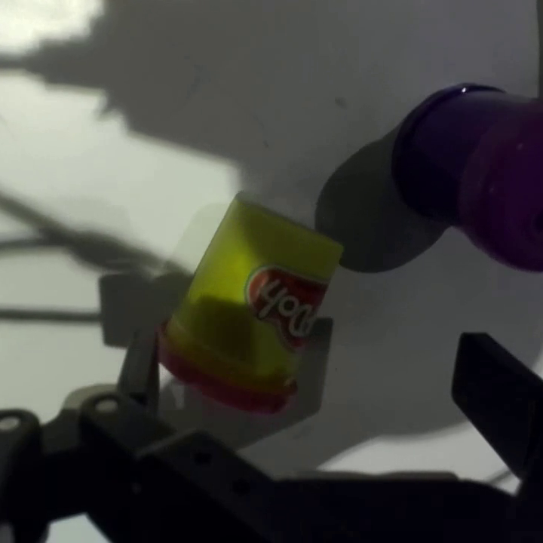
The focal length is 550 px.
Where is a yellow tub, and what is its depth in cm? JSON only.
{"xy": [248, 305], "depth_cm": 16.0}
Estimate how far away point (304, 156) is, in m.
0.189
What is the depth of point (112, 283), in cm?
20.1
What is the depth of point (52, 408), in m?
0.220
